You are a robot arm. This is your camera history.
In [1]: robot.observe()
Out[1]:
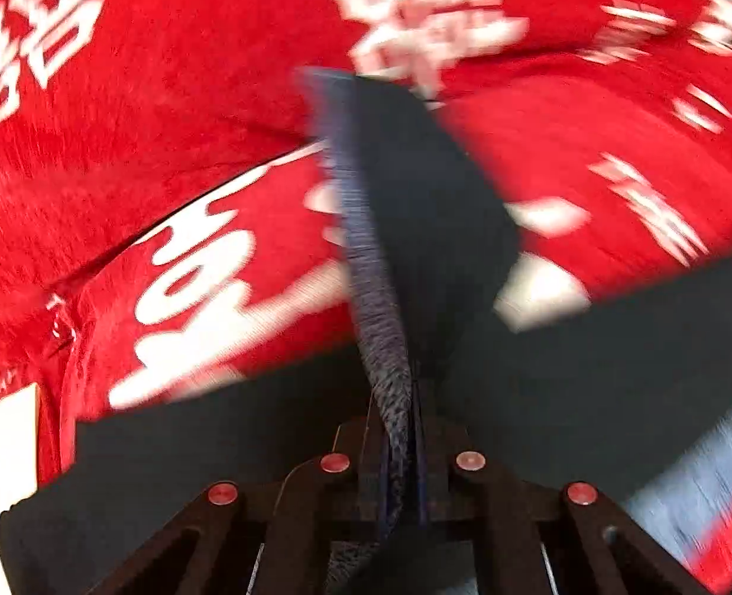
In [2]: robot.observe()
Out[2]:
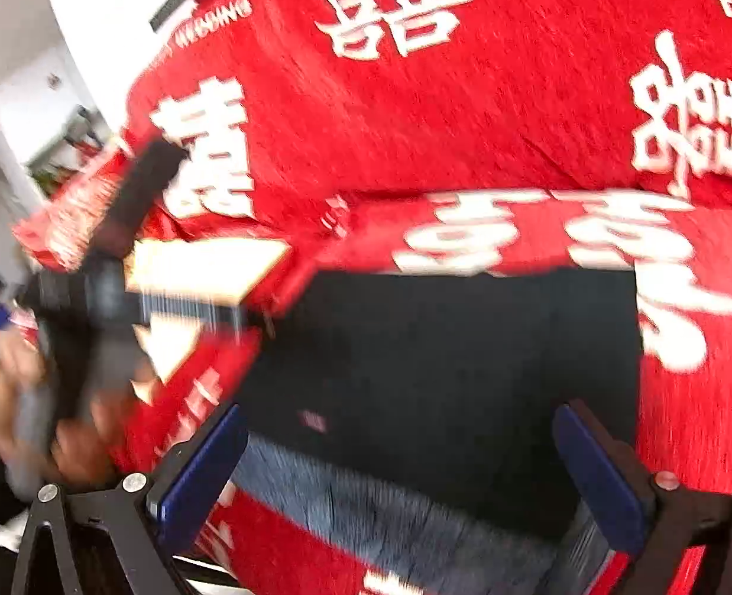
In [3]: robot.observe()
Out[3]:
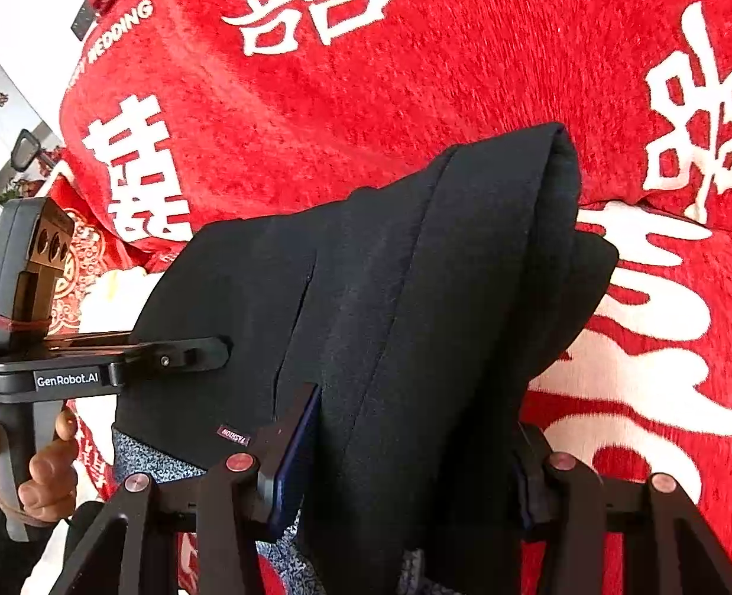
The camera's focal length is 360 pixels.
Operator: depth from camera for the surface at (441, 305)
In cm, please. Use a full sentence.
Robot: The camera sees the surface at (441, 305) at a depth of 8.9 centimeters.
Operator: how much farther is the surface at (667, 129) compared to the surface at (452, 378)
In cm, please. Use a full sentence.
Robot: The range offset of the surface at (667, 129) beyond the surface at (452, 378) is 11.4 centimeters.
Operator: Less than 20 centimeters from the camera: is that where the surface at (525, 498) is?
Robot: yes
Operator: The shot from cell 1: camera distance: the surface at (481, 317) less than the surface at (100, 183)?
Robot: yes
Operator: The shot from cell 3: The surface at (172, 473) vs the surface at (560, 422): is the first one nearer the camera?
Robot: yes
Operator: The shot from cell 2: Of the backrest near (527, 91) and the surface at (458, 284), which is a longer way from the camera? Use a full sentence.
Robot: When the backrest near (527, 91) and the surface at (458, 284) are compared by camera distance, the farther is the backrest near (527, 91).
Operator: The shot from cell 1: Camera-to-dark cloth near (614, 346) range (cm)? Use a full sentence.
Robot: Relative to the camera, the dark cloth near (614, 346) sits at a depth of 15.4 centimeters.
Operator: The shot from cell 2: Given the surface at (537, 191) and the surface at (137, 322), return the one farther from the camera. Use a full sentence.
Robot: Of the surface at (537, 191) and the surface at (137, 322), the more distant from the viewpoint is the surface at (537, 191).
